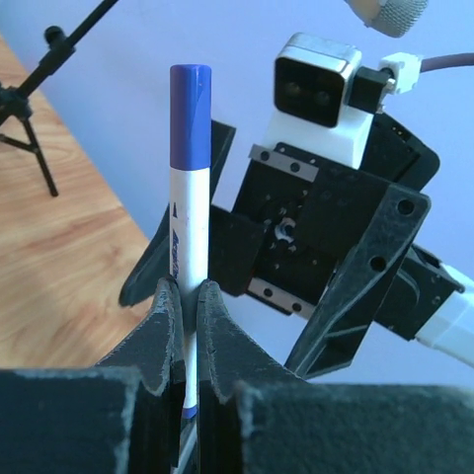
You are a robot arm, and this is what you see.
Quick check: width of the blue cap at pixel (190, 74) in millimeters? Reply in plain English.
The true width of the blue cap at pixel (190, 74) is 11 mm.

How long is the blue cap at pixel (190, 74) please in millimeters? Reply in plain English.
The longest side of the blue cap at pixel (190, 74) is approximately 29 mm.

How far does the camera sit from the blue cap at pixel (190, 74) in millimeters? Reply in plain English.
The blue cap at pixel (190, 74) appears at a camera distance of 119 mm.

